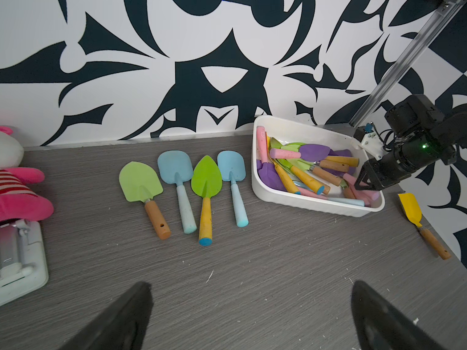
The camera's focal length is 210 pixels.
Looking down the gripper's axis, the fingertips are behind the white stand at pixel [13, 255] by 16.3 centimetres.
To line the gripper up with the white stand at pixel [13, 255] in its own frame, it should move 34.8 centimetres left and 14.9 centimetres down.
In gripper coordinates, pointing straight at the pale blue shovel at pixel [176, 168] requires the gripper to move down.
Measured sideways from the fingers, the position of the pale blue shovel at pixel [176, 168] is 16.5 centimetres left.
